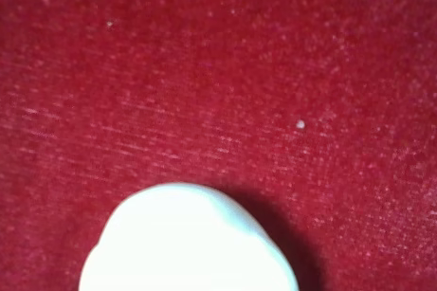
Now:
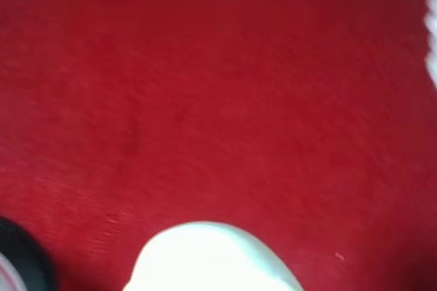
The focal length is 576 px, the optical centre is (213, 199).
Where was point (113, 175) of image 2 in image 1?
out of view
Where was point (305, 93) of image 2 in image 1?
out of view
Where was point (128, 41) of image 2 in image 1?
out of view
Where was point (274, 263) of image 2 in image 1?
moved
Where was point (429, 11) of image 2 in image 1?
out of view
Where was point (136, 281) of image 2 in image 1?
moved
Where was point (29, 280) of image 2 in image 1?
out of view
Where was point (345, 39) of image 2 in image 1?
out of view
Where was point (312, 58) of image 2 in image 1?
out of view
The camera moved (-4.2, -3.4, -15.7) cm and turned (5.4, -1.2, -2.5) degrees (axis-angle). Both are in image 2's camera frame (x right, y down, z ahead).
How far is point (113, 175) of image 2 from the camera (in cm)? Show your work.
Same point in image 1: out of view, so can't triangulate
Depth by eye ≈ 29.0 cm
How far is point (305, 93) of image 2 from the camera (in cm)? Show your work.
Same point in image 1: out of view, so can't triangulate
Depth by eye ≈ 26.8 cm
